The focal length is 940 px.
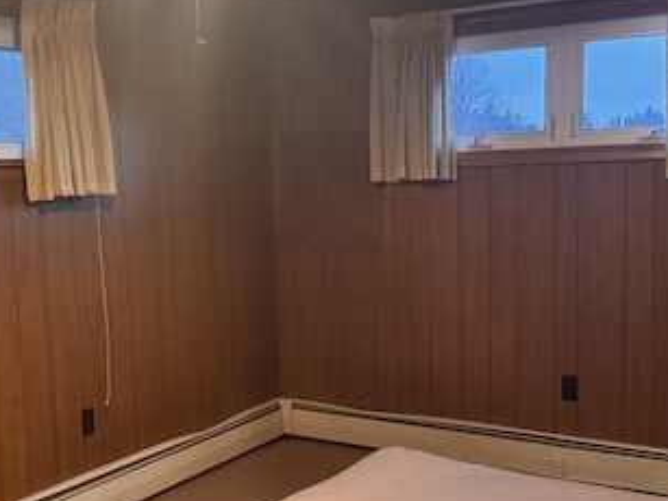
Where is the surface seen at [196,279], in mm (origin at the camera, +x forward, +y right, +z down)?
(4415, -647, 139)

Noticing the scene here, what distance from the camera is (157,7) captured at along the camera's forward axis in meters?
4.16

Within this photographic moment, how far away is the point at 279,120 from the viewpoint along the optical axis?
4.87 meters

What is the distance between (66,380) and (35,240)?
0.58 metres

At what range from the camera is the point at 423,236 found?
4.50 metres

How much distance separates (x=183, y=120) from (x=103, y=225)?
0.71 meters

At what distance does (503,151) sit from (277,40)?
1341 mm

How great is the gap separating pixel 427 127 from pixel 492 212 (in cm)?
49

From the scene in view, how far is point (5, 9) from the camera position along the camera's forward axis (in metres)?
3.48

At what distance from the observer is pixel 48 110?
3.54 meters

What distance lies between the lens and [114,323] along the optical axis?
3.95 metres

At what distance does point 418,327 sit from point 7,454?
6.57 ft

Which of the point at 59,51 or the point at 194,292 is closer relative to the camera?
the point at 59,51

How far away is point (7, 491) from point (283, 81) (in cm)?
242

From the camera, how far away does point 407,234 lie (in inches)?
179

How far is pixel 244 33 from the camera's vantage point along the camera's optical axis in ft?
15.4

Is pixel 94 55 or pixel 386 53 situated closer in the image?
pixel 94 55

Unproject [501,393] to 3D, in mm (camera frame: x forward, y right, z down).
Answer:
(4362, 766, 656)

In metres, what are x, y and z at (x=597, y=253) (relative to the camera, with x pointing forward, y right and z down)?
(4.08, 1.11, 0.02)

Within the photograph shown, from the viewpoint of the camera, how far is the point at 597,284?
13.5 ft

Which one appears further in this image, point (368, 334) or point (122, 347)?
point (368, 334)
